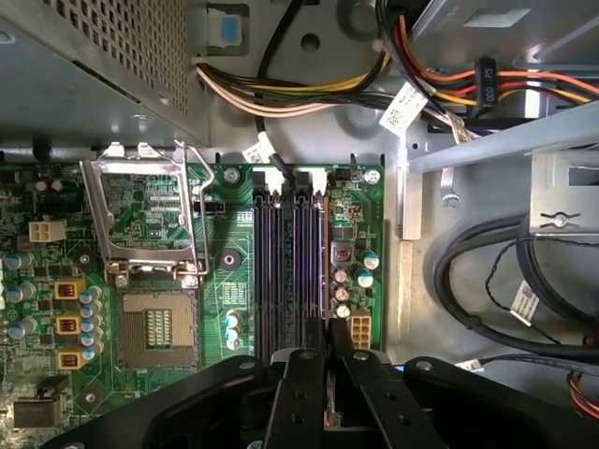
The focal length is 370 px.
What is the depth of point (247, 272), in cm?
19.4
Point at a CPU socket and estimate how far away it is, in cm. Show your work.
Pixel: (154, 332)
Edge pixels: (118, 330), (197, 330)
Size in pixels = 197 − 118 = 79 px
True size ≈ 4.1 cm
Depth = focal length × true size ÷ size in pixels = 370 × 4.1 ÷ 79 = 19.2 cm
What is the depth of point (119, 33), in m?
0.093
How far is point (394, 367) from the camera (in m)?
0.113
